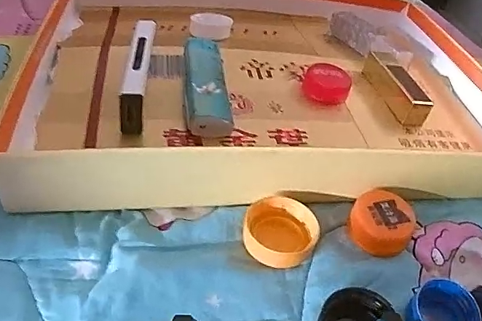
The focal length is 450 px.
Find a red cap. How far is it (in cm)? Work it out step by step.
Position in the image: (325, 84)
Edge pixels: (303, 76), (348, 91)
Size in the image = √((348 - 303)² + (91 - 76)²) = 47 px
Actual size ≈ 2.9 cm
Depth = focal length · actual size / size in the image = 450 · 2.9 / 47 = 27.8 cm
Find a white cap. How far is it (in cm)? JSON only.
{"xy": [204, 25], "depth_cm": 28.7}
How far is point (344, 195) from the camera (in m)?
0.21
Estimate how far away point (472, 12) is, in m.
2.14
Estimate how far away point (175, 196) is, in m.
0.18
